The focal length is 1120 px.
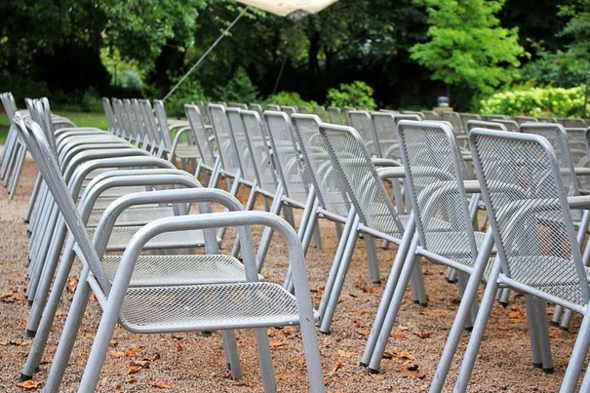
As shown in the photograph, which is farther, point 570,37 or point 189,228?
point 570,37

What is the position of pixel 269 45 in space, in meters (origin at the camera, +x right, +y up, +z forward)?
(-0.81, 4.81, 35.56)

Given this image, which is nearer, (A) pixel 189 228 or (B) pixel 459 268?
(A) pixel 189 228

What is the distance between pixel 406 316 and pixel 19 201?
18.4 feet

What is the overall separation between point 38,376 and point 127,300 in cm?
110

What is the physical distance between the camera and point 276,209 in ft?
19.1

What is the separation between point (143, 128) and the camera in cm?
1094

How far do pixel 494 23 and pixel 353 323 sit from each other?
23850 millimetres

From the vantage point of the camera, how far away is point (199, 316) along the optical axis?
2869 millimetres

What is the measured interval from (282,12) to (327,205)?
6.86 meters

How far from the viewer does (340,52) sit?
34908 mm

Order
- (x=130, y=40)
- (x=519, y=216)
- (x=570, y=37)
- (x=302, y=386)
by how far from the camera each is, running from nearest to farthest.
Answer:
(x=519, y=216) < (x=302, y=386) < (x=130, y=40) < (x=570, y=37)

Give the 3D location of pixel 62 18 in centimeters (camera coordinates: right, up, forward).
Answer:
(-429, 330, 2064)

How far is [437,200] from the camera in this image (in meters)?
3.88

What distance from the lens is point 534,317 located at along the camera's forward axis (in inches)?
164

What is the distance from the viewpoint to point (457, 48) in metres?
29.1

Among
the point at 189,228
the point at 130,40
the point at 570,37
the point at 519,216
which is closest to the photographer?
the point at 189,228

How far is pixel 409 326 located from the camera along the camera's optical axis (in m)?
5.05

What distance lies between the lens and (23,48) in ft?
110

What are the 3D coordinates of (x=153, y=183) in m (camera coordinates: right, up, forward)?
(-0.45, 0.04, 3.59)

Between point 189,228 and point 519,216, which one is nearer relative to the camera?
point 189,228

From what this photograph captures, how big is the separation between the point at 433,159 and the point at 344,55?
31.4 metres

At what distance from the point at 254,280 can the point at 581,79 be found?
64.6 feet
